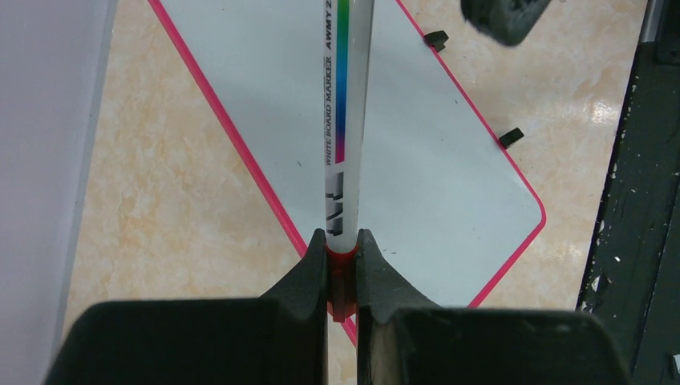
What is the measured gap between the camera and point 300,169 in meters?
0.245

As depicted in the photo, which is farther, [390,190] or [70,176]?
[70,176]

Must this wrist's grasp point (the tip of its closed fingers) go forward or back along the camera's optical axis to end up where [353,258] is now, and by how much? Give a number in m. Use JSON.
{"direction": "back", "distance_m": 0.034}

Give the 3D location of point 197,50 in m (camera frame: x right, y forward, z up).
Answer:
(-0.104, 0.242, 0.100)

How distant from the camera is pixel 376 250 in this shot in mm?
117

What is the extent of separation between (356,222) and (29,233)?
0.612 metres

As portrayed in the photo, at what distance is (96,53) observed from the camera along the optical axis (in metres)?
0.536

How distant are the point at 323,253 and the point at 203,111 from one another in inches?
17.74

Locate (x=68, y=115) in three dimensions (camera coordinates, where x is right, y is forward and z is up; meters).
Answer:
(-0.421, 0.521, 0.117)

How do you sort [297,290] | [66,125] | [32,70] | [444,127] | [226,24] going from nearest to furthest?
[297,290] → [226,24] → [444,127] → [32,70] → [66,125]

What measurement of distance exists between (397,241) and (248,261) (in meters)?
0.284

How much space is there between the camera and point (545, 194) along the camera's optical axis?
0.404 m

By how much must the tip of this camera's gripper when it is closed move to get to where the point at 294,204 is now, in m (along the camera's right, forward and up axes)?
(-0.034, 0.083, 0.011)

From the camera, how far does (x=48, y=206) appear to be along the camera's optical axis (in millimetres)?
519

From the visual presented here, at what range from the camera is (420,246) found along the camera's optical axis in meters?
0.274

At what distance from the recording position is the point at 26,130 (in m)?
0.472

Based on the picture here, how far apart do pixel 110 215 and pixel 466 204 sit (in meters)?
0.519

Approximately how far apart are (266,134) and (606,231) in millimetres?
390

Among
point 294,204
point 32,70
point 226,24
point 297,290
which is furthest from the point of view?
point 32,70

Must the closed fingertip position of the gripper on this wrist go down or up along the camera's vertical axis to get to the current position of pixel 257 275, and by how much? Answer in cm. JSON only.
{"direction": "down", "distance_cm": 9.5}

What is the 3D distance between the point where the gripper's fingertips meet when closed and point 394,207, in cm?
13.4

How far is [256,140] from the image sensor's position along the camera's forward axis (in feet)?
0.775

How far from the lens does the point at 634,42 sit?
38.5cm

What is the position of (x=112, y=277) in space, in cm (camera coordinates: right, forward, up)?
(-35.9, 52.8, -13.0)

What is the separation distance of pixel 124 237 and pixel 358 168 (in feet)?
1.807

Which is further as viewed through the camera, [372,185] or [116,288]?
[116,288]

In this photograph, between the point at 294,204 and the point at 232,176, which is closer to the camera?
the point at 294,204
